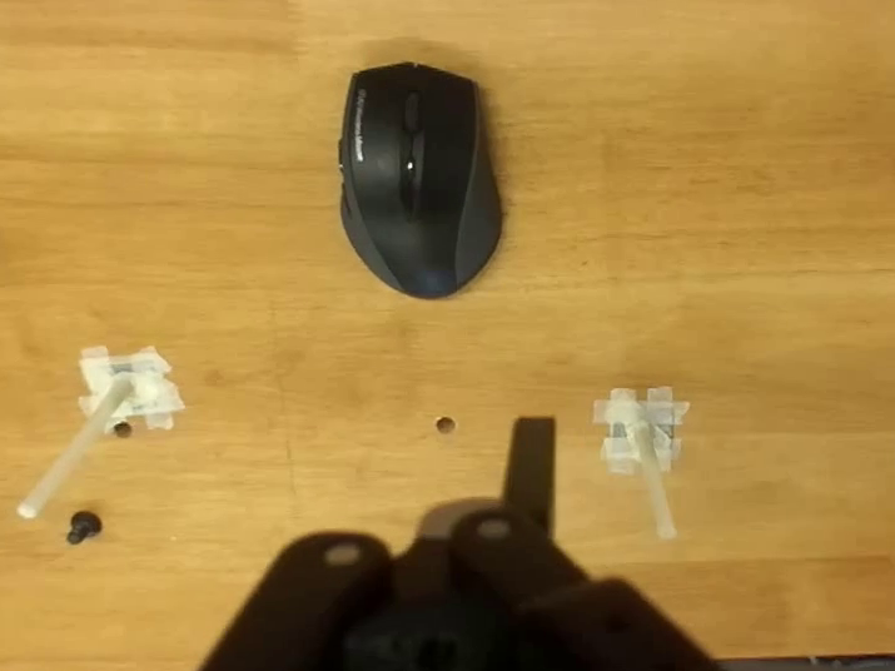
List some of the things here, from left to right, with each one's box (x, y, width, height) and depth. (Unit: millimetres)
1. white stick: [18, 374, 116, 146]; 424 mm
2. black computer mouse: [339, 63, 163, 236]; 382 mm

